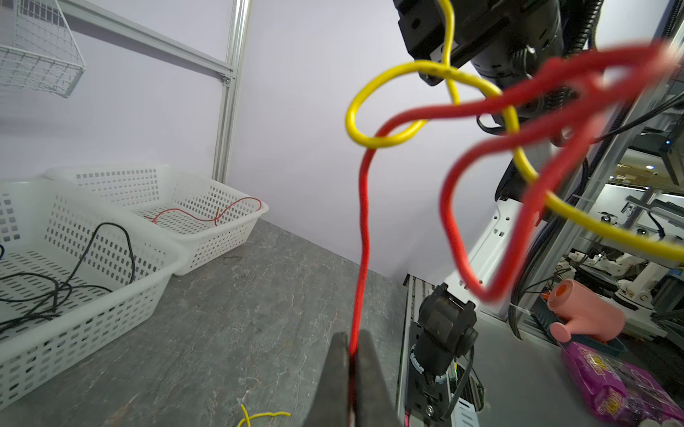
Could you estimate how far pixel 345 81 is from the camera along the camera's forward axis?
0.70 metres

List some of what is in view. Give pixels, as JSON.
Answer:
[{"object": "red cable", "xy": [364, 228]}]

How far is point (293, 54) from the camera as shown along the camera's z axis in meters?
0.72

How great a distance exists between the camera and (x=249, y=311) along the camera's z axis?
1.434 feet

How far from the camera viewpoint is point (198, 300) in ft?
1.39

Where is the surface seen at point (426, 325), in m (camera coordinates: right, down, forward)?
(0.131, 0.176, 0.394)

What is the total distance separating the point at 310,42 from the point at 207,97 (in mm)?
348

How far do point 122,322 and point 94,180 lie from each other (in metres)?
0.39

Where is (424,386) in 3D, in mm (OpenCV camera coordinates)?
(127, 269, 392)

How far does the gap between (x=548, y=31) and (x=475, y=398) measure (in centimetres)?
50.4

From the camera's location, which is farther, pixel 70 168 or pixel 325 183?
pixel 325 183

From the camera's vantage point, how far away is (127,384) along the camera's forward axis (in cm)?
28.7

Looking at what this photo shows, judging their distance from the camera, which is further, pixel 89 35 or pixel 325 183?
pixel 325 183

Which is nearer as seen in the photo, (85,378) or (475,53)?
(475,53)

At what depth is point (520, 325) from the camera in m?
0.67

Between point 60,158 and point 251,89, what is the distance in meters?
0.48

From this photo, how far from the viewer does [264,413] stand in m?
0.30

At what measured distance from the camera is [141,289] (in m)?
0.28
